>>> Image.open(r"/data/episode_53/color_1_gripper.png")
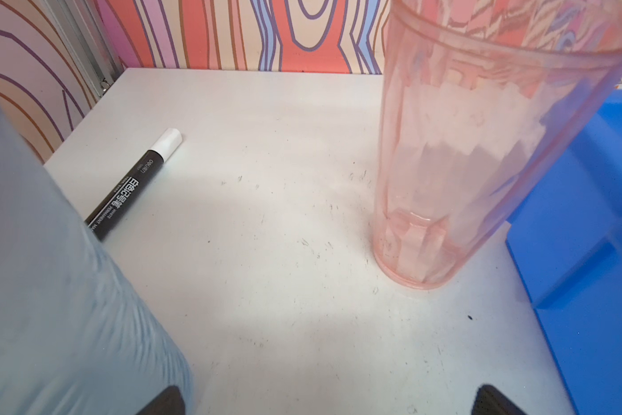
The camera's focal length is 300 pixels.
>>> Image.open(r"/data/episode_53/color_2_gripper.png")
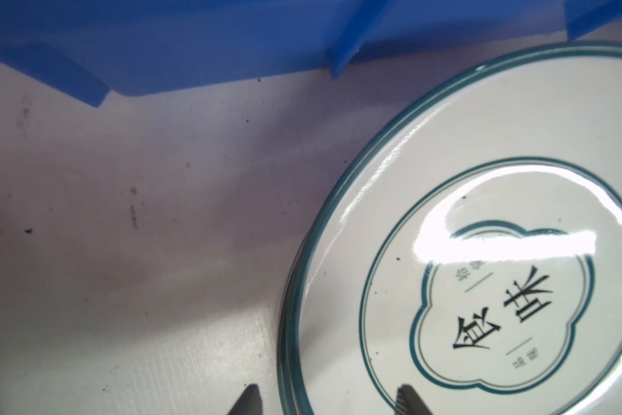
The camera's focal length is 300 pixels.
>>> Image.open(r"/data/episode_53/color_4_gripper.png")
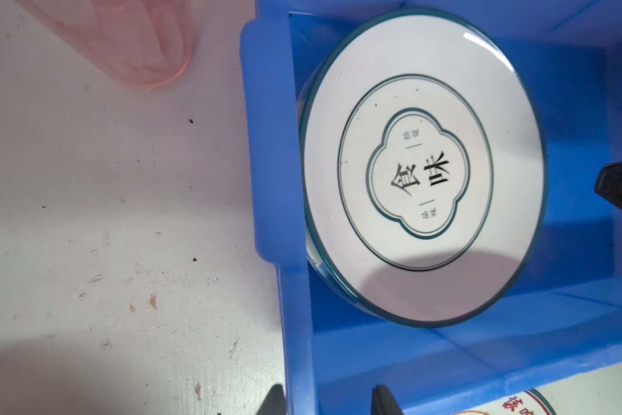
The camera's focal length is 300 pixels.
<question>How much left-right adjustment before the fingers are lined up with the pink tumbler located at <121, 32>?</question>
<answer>left by 8.6 centimeters</answer>
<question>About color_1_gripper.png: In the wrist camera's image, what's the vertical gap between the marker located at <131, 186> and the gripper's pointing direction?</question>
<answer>up by 1.6 centimeters</answer>
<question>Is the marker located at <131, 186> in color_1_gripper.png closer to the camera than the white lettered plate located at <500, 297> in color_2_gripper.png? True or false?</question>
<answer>false</answer>
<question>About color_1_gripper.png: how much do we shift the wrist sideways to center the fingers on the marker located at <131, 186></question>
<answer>left by 14.7 centimeters</answer>
